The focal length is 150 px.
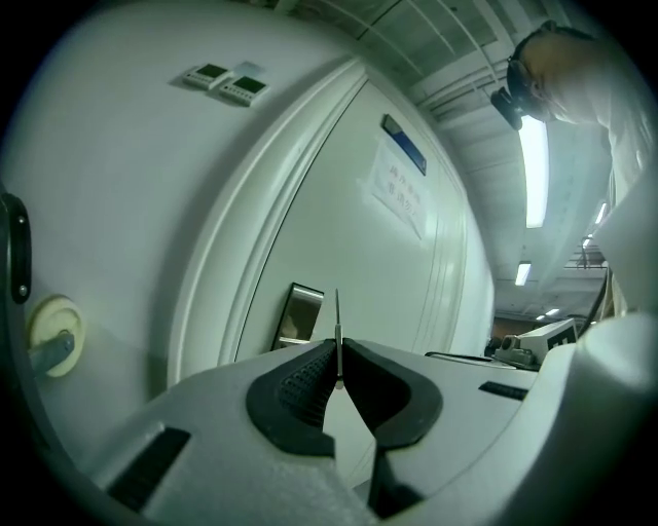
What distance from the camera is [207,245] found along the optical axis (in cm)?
18.5

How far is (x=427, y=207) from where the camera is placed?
556 millimetres

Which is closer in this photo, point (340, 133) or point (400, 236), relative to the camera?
point (340, 133)

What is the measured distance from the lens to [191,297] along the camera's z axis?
0.567 feet

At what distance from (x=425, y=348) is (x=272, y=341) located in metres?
0.622

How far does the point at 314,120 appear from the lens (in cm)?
27.9

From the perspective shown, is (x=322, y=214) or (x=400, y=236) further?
(x=400, y=236)

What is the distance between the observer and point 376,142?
16.15 inches

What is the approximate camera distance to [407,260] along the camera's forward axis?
1.548ft

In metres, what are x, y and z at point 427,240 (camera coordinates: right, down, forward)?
(0.365, -0.086, 0.545)

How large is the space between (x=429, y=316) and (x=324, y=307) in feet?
1.630

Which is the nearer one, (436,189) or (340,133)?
(340,133)

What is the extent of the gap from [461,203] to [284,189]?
1.138 metres

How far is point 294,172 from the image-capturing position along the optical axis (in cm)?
27.3

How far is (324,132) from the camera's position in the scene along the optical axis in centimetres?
30.7

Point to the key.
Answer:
(337, 325)

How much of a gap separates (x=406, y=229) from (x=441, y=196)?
0.416 metres

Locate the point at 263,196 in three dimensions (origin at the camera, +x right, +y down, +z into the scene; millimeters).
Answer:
(-116, -112, 238)
